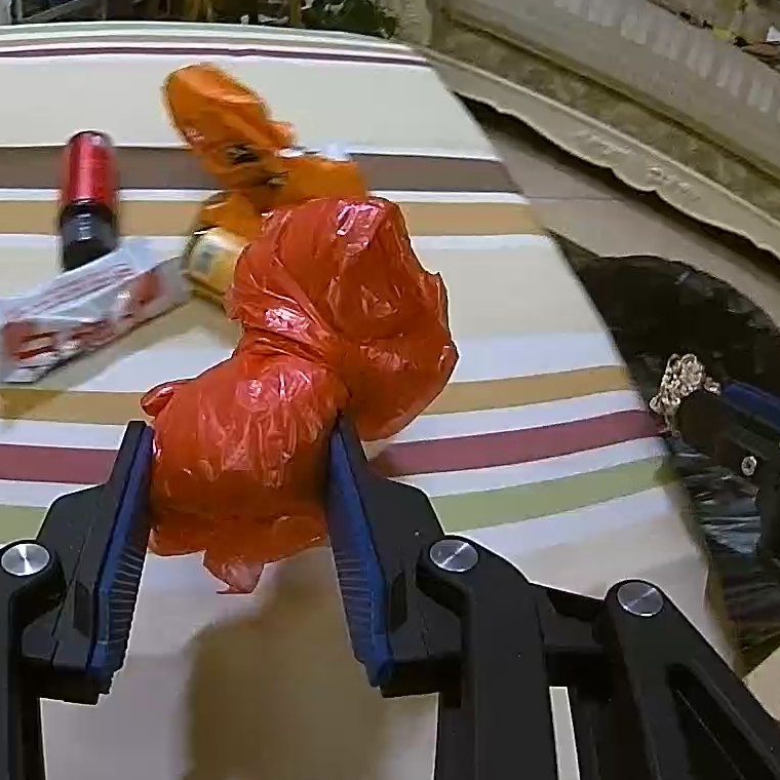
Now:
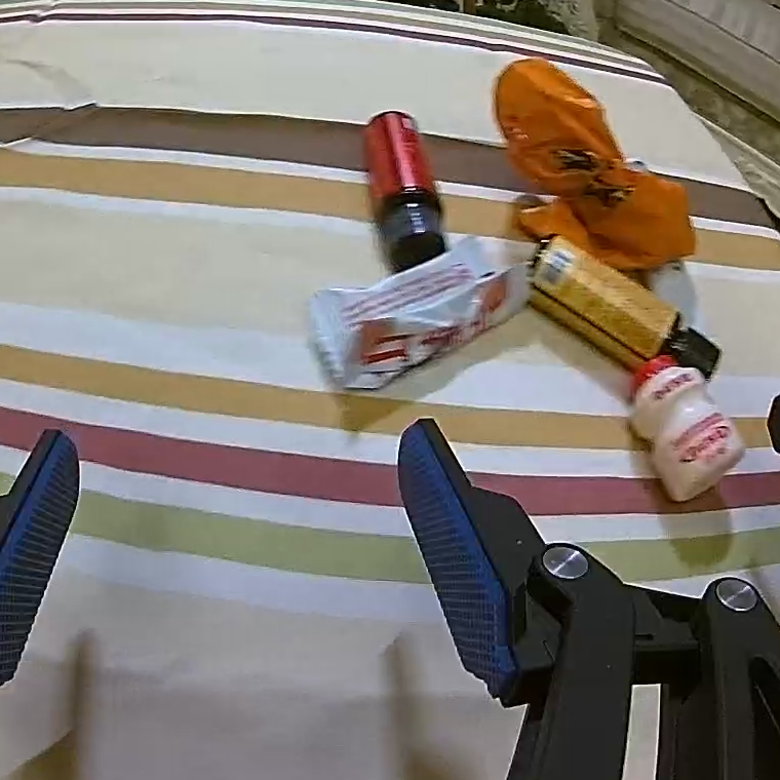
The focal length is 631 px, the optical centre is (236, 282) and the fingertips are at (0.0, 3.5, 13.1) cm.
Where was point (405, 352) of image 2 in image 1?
[55, 348]
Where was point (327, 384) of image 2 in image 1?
out of view
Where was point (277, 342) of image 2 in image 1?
out of view
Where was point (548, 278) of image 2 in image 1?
[200, 268]
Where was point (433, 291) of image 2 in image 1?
[87, 291]
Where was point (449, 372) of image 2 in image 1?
[104, 362]
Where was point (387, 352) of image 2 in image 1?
[36, 349]
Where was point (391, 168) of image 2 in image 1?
[71, 184]
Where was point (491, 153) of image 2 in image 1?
[188, 156]
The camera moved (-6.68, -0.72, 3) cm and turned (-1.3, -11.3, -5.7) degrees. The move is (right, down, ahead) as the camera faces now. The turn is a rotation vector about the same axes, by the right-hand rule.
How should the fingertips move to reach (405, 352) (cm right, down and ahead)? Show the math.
Same point in image 1: (55, 348)
Lens distortion: small
Corrected for the turn = (55, 348) rotated by (1.3, 11.3, 5.7) degrees = (179, 320)
Shift in x = 179 - 405 = -226 px
Pixels from centre = 179 - 236 = -57 px
Depth = (focal length · move right - pixels from centre · move ahead) / shift = (631 · (-6.68) - (-57) · 3) / (-226) = (-4215.08 - (-171)) / (-226) = -4044.08 / (-226) = 17.9 cm
Right of the camera ≈ 5.0 cm
Down from the camera ≈ 2.1 cm
From the fingertips = (right, down, depth) - fingertips = (5.0, 2.1, 17.9) - (0.0, 3.5, 13.1) = (5.0, -1.4, 4.8) cm
Would closing now pinch that exact spot? no
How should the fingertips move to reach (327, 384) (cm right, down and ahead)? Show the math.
Same point in image 1: out of view, so can't triangulate
Estimated depth ≈ 17.3 cm
Right of the camera = (x - centre x) · depth / focal length = (327 - 236) · 17.3 / 631 = 2.5 cm
Down from the camera = (y - centre y) · depth / focal length = (384 - 282) · 17.3 / 631 = 2.8 cm
From the fingertips = (right, down, depth) - fingertips = (2.5, 2.8, 17.3) - (0.0, 3.5, 13.1) = (2.5, -0.7, 4.2) cm
Would closing now pinch that exact spot? no
